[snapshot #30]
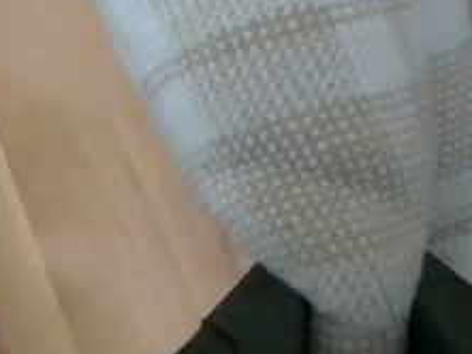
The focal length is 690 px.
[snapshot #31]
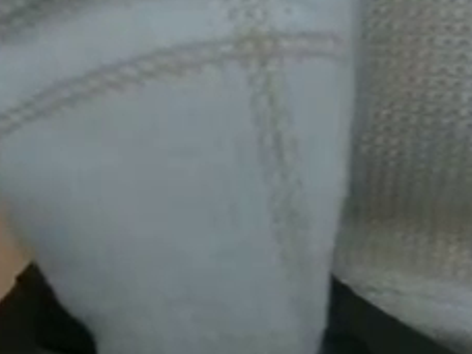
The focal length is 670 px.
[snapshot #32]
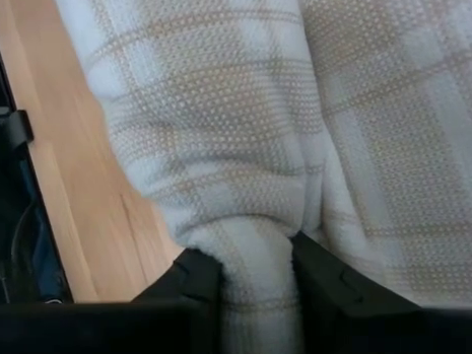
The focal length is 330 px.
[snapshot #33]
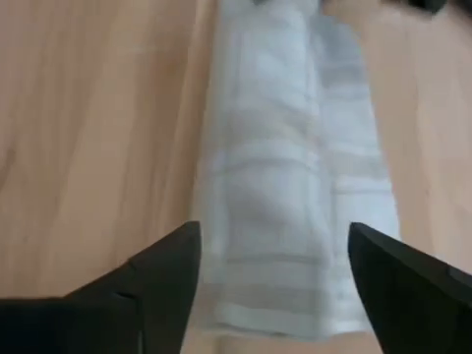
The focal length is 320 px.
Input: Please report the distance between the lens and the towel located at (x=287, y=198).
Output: 6.0 inches.
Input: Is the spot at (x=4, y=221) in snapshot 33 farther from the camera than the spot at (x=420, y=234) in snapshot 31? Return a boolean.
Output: True
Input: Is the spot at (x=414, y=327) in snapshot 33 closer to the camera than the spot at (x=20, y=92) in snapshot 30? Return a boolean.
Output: True
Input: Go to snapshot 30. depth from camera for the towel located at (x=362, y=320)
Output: 3.2 inches.
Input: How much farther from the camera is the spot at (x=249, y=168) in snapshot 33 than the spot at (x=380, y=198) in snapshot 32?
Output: 2.2 inches.
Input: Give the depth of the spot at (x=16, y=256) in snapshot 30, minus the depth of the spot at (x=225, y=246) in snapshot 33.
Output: 2.7 inches.
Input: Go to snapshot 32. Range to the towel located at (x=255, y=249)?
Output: 3.1 inches.
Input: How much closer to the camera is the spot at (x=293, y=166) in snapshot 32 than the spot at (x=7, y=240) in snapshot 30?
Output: 4.8 inches.
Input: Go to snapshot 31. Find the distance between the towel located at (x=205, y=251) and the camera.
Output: 2.7 inches.
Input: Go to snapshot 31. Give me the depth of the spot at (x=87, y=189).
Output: 2.7 inches.
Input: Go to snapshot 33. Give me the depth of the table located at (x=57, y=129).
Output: 6.2 inches.
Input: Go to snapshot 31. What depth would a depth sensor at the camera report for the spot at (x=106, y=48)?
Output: 2.7 inches.
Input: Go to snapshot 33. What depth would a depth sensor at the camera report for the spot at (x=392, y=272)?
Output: 3.0 inches.
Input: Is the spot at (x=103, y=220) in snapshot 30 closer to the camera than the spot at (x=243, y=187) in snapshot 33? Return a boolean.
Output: False
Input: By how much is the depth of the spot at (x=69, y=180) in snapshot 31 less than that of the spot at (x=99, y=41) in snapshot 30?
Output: 4.1 inches.
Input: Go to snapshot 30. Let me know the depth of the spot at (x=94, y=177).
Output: 7.3 inches.
